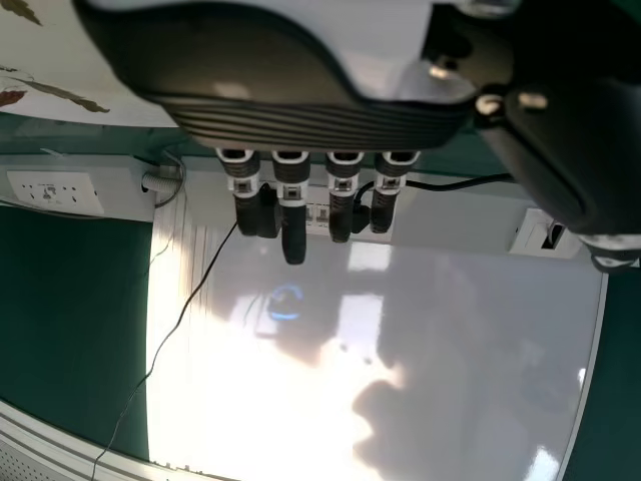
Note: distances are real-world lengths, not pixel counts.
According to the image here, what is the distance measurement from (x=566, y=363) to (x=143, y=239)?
613 mm

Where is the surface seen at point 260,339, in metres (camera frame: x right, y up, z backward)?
(-0.086, -0.142, -0.496)

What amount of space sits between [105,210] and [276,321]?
0.288 metres

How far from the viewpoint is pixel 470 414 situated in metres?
0.471

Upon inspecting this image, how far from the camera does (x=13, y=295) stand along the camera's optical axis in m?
0.553

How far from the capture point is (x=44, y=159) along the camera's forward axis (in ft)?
1.545

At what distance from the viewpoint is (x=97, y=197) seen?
487 millimetres

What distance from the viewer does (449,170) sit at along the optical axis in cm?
44.4

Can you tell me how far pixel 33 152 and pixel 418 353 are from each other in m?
0.617

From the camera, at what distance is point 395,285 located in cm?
47.8

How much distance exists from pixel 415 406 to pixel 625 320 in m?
0.328

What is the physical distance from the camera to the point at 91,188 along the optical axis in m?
0.477

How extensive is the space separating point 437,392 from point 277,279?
255mm

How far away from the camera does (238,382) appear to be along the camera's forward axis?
499 mm

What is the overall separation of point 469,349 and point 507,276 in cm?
10.6

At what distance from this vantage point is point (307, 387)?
490mm

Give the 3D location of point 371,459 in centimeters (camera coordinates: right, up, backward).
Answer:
(6.0, -31.6, -48.2)

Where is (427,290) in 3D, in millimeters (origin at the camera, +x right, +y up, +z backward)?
(124, -75, -475)
